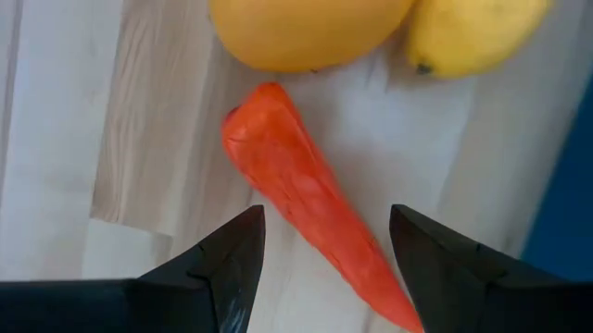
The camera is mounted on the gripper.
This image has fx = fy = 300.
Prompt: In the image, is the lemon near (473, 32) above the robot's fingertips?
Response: yes

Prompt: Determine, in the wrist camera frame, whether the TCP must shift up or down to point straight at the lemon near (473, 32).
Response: up

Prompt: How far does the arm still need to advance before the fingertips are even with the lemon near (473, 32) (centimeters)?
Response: approx. 2.2 cm

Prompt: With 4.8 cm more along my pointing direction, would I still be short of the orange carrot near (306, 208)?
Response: no

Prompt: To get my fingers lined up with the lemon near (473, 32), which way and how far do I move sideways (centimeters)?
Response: right by 5.1 cm

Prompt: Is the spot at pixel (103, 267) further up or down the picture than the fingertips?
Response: down

